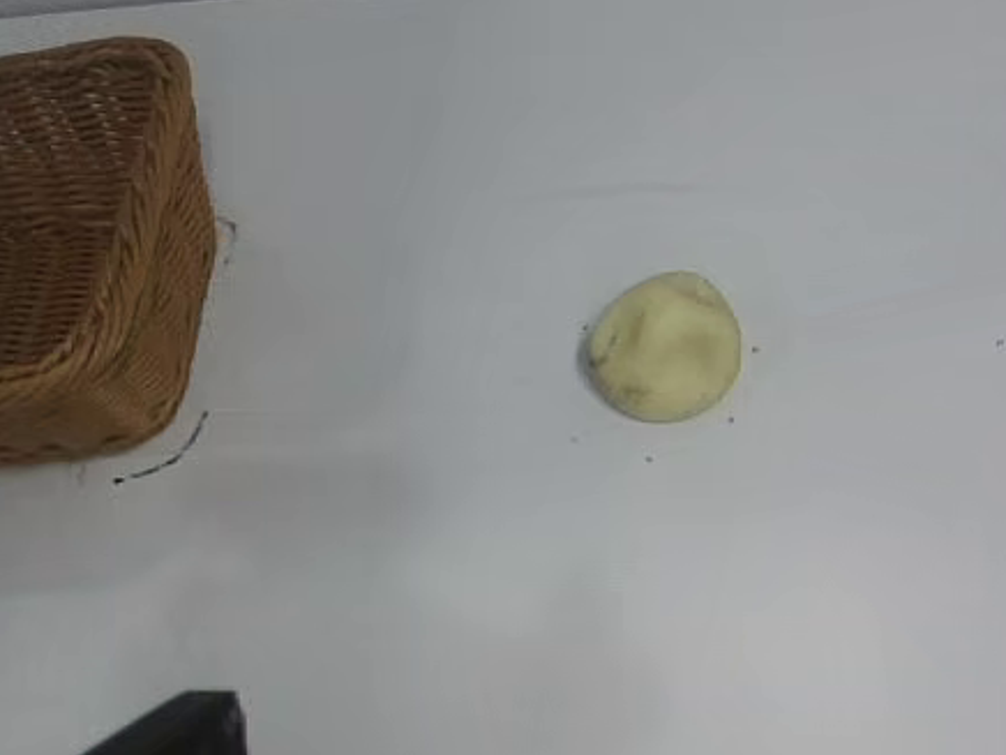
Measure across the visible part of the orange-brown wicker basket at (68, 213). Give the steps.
Actual size ≈ 17.7 cm
Edges: (68, 47), (68, 458)
Size in the image = 458 - 47 = 411 px
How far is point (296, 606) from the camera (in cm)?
46.7
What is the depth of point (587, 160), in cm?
57.8
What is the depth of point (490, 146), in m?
0.591
